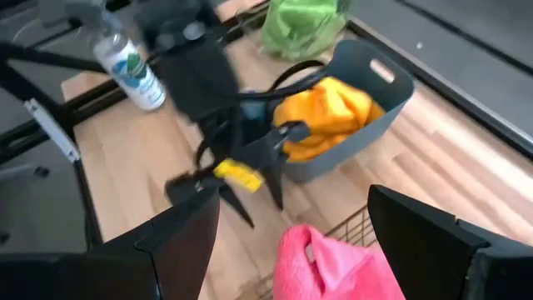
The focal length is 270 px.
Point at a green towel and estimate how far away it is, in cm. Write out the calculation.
Pixel: (304, 22)
Opposite edges: (261, 30), (340, 30)
Size in pixels = 340 − 261 = 79 px
Physical size ≈ 19.2 cm
Distance from the camera = focal length × physical size / size in pixels = 270 × 19.2 / 79 = 65.6 cm
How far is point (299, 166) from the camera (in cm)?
42.3
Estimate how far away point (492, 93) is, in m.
1.596
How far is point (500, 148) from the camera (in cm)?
49.7
